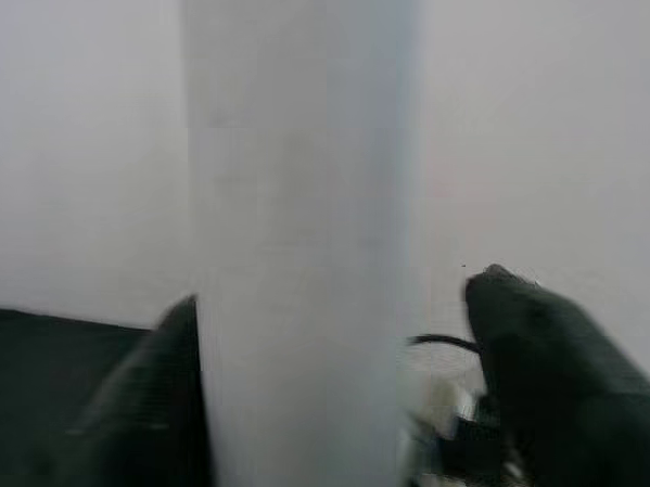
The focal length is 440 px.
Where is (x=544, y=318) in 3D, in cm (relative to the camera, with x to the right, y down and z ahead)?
(3.6, 1.2, 7.1)

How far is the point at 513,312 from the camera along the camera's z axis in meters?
0.08

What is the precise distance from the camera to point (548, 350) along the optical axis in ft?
0.22

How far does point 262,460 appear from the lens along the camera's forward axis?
0.07 metres

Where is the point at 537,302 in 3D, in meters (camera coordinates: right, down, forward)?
(0.036, 0.010, 0.075)

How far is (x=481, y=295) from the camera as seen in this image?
90mm

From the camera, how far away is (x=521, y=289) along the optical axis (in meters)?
0.08

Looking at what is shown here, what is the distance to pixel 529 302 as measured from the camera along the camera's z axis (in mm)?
76

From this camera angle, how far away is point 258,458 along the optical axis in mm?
70

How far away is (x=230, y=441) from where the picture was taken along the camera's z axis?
73 mm

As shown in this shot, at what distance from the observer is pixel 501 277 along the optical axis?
0.09m
